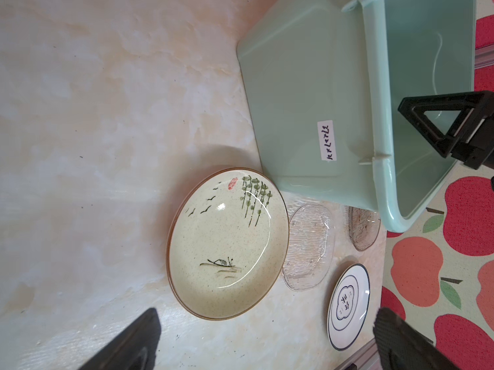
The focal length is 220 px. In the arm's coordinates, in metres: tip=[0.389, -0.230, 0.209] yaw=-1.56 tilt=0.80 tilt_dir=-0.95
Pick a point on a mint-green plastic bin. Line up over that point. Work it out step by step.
Mint-green plastic bin: pixel (333, 57)
Spot straight below the gripper: (150, 235)
Gap right in the picture: about 0.110 m
Gap up in the picture: about 0.154 m
Picture right, in the arm's axes = (cos(yaw), sin(yaw)) = (cos(-1.56), sin(-1.56)) = (0.011, -1.000)
Picture up, in the arm's axes = (-sin(yaw), cos(yaw)) = (1.000, 0.011)
Move = gap right * picture right + gap up * picture up = 0.110 * (0.011, -1.000) + 0.154 * (1.000, 0.011) = (0.155, -0.108) m
New position = tip + move = (0.389, -0.230) + (0.155, -0.108) = (0.544, -0.338) m
Distance to move = sqrt(0.155^2 + (-0.108)^2) = 0.189 m
Lined up before moving (within 0.02 m)? 0.189 >= 0.02, so no
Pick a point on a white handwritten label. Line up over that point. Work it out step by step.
White handwritten label: pixel (324, 126)
Spot straight below the gripper: (150, 235)
Gap right in the picture: about 0.129 m
Gap up in the picture: about 0.107 m
Picture right, in the arm's axes = (cos(yaw), sin(yaw)) = (cos(-1.56), sin(-1.56)) = (0.011, -1.000)
Picture up, in the arm's axes = (-sin(yaw), cos(yaw)) = (1.000, 0.011)
Move = gap right * picture right + gap up * picture up = 0.129 * (0.011, -1.000) + 0.107 * (1.000, 0.011) = (0.108, -0.128) m
New position = tip + move = (0.389, -0.230) + (0.108, -0.128) = (0.497, -0.358) m
Distance to move = sqrt(0.108^2 + (-0.128)^2) = 0.167 m
Lined up before moving (within 0.02 m)? 0.167 >= 0.02, so no
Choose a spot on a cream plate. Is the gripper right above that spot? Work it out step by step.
Cream plate: pixel (228, 241)
Spot straight below the gripper: (150, 235)
Gap right in the picture: about 0.094 m
Gap up in the picture: about -0.021 m
Picture right, in the arm's axes = (cos(yaw), sin(yaw)) = (cos(-1.56), sin(-1.56)) = (0.011, -1.000)
Picture up, in the arm's axes = (-sin(yaw), cos(yaw)) = (1.000, 0.011)
Move = gap right * picture right + gap up * picture up = 0.094 * (0.011, -1.000) + (-0.021) * (1.000, 0.011) = (-0.020, -0.094) m
New position = tip + move = (0.389, -0.230) + (-0.020, -0.094) = (0.369, -0.324) m
Distance to move = sqrt((-0.020)^2 + (-0.094)^2) = 0.096 m
Lined up (within 0.02 m)? 0.096 >= 0.02, so no
